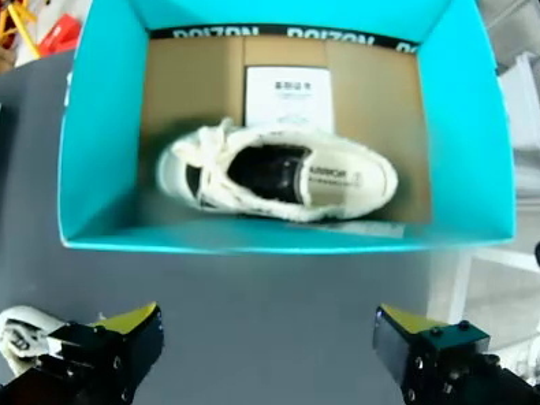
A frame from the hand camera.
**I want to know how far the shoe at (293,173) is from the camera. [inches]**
Approximately 10.3 inches.

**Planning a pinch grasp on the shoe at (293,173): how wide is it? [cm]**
Approximately 8.4 centimeters.

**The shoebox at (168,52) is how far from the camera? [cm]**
Approximately 33.7 centimeters.

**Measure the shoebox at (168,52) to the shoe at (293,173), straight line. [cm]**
Approximately 25.3 centimeters.

